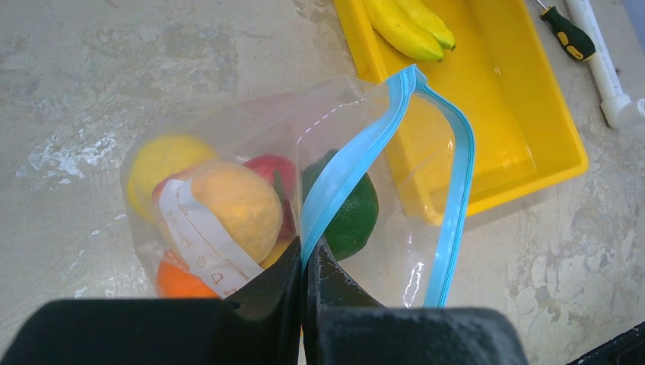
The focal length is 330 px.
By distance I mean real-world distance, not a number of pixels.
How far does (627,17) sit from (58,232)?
905mm

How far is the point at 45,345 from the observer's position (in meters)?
0.03

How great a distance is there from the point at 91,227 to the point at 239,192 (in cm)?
18.4

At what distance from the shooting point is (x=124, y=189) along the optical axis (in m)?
0.30

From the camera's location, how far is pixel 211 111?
334mm

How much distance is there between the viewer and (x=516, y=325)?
391 millimetres

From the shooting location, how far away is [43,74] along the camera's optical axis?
0.30 meters

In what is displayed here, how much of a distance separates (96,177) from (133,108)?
0.241 ft

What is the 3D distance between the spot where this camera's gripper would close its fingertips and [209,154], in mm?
151

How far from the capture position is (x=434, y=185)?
389mm

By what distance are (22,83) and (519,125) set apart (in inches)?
22.22

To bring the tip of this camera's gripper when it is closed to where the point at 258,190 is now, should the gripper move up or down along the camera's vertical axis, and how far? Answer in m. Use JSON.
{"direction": "up", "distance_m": 0.021}

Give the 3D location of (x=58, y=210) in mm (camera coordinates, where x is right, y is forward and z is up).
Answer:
(-232, 279, -21)

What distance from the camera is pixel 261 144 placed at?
339 mm

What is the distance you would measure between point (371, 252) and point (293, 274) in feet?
0.88

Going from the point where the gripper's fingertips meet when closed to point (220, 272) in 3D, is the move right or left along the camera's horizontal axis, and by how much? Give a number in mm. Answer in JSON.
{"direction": "left", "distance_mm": 53}

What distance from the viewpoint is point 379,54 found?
335 mm

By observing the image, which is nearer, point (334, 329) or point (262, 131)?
point (334, 329)

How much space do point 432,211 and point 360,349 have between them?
303mm

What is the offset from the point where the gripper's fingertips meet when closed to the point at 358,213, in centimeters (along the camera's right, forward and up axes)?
(3.0, 8.3, 0.5)

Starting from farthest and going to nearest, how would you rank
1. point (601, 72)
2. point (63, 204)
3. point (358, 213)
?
point (601, 72)
point (63, 204)
point (358, 213)

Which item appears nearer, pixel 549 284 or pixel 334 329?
pixel 334 329

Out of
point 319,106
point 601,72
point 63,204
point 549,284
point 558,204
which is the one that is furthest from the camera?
point 601,72

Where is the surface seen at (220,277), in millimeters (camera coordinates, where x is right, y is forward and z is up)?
(-61, 184, -52)

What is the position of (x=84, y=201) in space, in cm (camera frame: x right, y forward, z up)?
(-21.5, 28.6, -1.5)

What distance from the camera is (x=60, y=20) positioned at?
12.18 inches

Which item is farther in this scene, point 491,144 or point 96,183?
point 491,144
